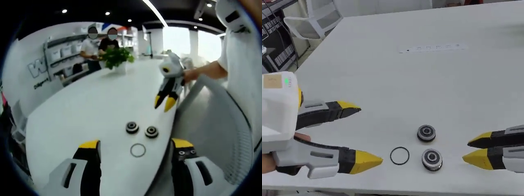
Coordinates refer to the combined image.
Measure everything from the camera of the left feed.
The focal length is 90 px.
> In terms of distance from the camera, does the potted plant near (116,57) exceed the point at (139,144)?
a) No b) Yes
b
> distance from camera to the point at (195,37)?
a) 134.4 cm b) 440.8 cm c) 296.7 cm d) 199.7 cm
c
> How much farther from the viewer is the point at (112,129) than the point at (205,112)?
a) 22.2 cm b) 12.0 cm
b
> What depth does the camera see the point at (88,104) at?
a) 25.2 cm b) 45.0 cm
b
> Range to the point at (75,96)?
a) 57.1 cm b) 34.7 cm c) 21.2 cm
a
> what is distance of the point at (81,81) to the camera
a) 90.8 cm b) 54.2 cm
a
